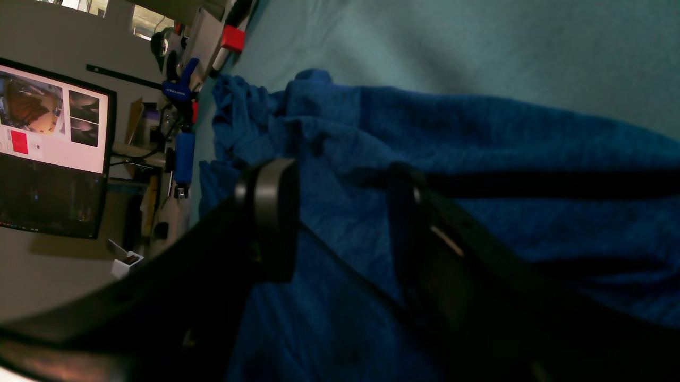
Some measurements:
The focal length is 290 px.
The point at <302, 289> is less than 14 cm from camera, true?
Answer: no
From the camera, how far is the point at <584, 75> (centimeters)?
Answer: The point at <584, 75> appears at a camera distance of 10.8 cm.
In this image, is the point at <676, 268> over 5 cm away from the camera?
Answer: yes
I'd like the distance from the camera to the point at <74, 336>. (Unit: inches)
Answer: The camera sees the point at <74, 336> at a depth of 1.6 in.
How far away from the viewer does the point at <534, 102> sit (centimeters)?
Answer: Looking through the camera, the point at <534, 102> is about 12.1 cm away.
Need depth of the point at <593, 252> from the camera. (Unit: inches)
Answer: From the lens, the point at <593, 252> is about 3.3 in away.
